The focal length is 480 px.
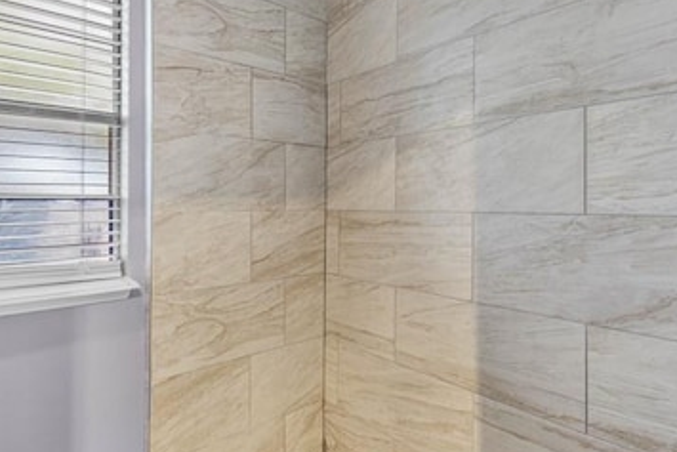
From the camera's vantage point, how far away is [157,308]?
1.53 metres

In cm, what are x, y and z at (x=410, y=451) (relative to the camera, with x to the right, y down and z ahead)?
(23, 77, 172)

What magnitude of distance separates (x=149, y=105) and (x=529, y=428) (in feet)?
4.82

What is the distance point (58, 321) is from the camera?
1337 millimetres

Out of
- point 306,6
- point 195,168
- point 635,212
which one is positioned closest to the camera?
point 635,212

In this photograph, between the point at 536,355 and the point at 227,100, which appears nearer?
the point at 536,355

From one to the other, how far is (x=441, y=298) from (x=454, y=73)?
710 millimetres

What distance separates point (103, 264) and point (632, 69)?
5.02 ft

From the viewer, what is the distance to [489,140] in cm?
148

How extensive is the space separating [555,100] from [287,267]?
1.07 m

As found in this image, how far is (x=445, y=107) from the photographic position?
1587 millimetres

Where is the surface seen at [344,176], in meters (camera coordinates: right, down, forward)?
(0.01, -0.20, 1.94)

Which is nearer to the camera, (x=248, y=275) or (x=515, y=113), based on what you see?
(x=515, y=113)

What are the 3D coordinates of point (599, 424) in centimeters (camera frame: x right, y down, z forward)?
(61, 48, 128)

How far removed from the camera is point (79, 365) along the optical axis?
4.54 ft

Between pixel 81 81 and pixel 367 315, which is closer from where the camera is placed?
pixel 81 81

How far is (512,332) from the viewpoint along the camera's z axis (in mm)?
1438

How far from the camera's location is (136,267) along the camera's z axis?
1.51m

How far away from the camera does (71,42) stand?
1.38m

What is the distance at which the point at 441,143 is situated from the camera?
160 centimetres

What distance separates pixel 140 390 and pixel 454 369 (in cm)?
102

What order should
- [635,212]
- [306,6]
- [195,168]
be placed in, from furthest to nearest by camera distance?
1. [306,6]
2. [195,168]
3. [635,212]

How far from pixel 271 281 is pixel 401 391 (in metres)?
0.60
